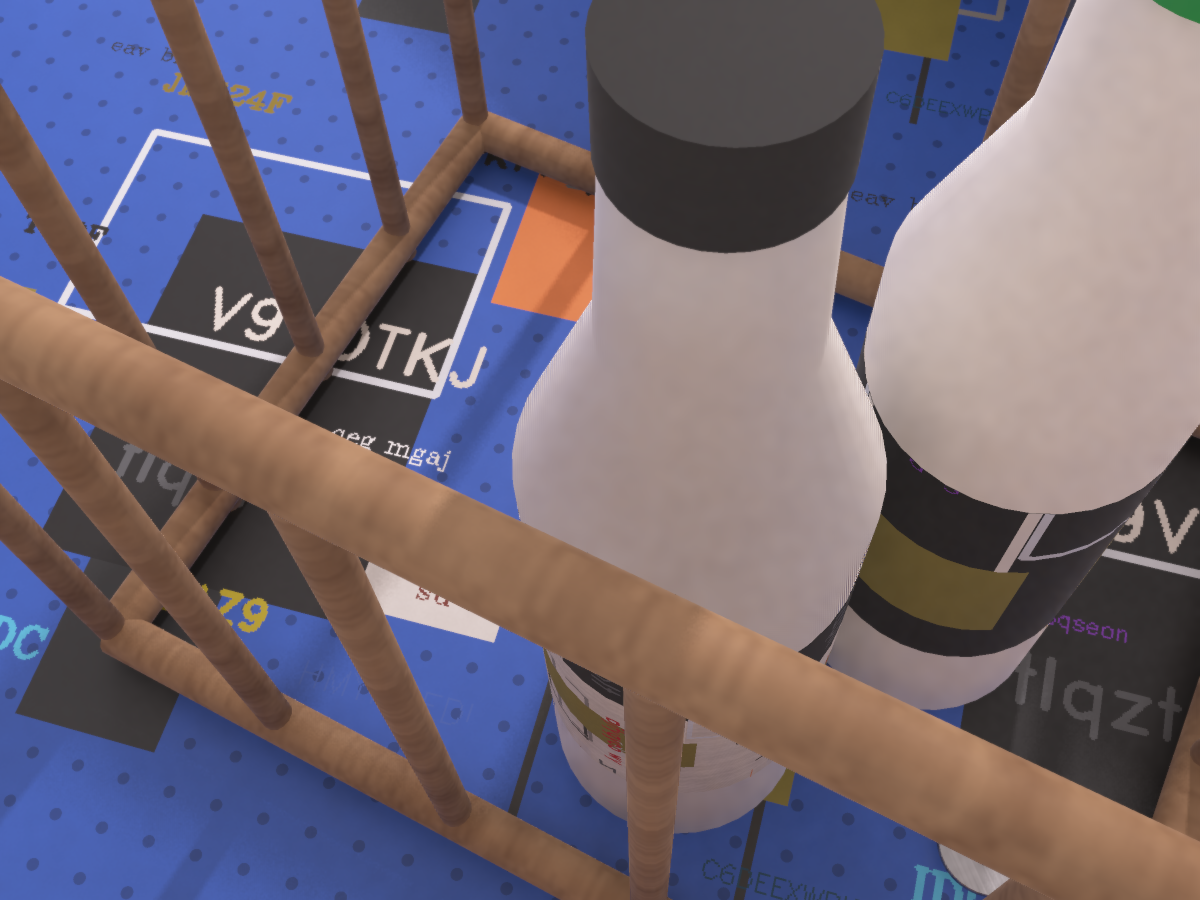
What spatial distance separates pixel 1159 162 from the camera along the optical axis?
179mm

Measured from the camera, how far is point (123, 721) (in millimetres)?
345

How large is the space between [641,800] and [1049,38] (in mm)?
185

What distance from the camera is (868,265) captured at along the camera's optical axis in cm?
38.7

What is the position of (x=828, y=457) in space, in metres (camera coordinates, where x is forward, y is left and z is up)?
(0.192, -0.032, -0.001)

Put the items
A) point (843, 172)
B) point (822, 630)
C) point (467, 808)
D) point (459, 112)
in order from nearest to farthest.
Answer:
point (843, 172) → point (822, 630) → point (467, 808) → point (459, 112)

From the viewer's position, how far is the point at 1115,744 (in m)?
0.336

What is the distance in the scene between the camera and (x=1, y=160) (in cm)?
24.2

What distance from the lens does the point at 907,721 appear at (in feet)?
0.461

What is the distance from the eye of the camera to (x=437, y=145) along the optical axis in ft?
1.405

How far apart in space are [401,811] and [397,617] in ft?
0.174

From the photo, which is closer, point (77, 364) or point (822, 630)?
point (77, 364)

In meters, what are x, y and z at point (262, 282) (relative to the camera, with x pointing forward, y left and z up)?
(0.406, 0.100, 0.050)

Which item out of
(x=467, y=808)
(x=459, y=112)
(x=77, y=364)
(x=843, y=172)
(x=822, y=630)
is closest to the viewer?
(x=843, y=172)

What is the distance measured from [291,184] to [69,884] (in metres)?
0.211

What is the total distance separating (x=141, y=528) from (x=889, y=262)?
13.5 cm

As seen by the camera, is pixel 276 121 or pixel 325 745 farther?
pixel 276 121

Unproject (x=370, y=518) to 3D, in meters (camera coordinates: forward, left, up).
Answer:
(0.153, 0.026, -0.008)

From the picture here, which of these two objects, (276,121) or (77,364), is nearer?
(77,364)

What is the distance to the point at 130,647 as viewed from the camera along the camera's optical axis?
340 millimetres

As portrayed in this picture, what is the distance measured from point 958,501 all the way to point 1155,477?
3.4 cm

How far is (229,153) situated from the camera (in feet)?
0.991

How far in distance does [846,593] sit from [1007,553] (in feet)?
0.150
